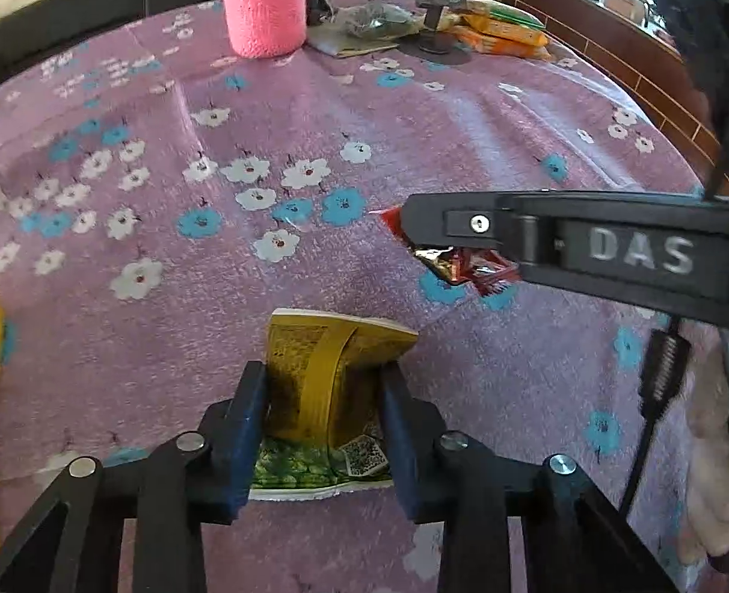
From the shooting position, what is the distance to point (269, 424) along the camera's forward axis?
10.8 cm

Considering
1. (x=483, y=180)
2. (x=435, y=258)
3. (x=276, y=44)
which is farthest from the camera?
(x=276, y=44)

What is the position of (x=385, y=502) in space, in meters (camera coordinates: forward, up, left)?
(0.113, -0.070, -0.009)

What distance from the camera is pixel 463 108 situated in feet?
0.821

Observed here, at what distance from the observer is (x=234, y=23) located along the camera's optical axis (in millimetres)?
258

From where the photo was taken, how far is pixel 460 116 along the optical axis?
24.3 cm

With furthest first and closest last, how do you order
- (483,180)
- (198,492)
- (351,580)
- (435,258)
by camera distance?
(483,180) > (435,258) > (351,580) > (198,492)

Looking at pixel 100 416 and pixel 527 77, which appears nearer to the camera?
pixel 100 416

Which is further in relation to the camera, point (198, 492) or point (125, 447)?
point (125, 447)

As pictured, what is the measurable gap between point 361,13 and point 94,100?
278 mm

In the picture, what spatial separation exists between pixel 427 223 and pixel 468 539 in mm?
96

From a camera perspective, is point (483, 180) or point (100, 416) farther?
point (483, 180)

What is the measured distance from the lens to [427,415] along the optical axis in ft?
0.305

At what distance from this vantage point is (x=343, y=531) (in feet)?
0.347

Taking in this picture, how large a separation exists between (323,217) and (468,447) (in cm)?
13.1

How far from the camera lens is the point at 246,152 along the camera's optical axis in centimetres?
20.1

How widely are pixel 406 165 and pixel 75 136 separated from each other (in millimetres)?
233

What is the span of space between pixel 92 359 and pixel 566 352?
208 mm

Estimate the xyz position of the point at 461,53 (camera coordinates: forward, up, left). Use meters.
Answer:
(0.326, 0.254, -0.112)

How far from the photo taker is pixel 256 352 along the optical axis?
138 mm

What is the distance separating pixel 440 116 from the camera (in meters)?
0.239

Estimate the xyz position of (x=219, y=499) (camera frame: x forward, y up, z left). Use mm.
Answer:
(63, -41, 28)

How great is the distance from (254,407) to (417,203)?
8.4 centimetres
